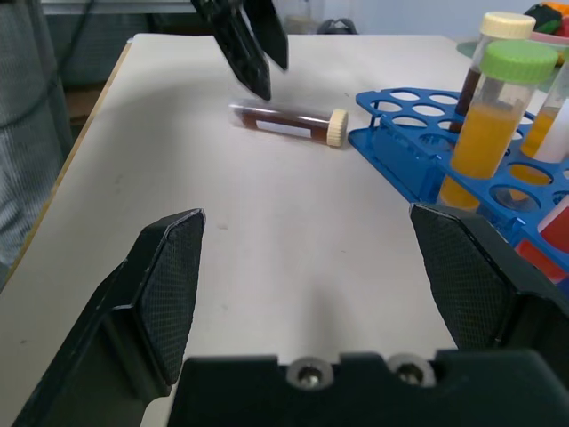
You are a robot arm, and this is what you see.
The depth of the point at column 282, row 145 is 13 in.
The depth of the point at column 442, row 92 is 13 in.
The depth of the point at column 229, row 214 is 9 in.
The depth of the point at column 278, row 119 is 13 in.
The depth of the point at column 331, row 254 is 8 in.
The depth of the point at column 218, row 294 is 7 in.
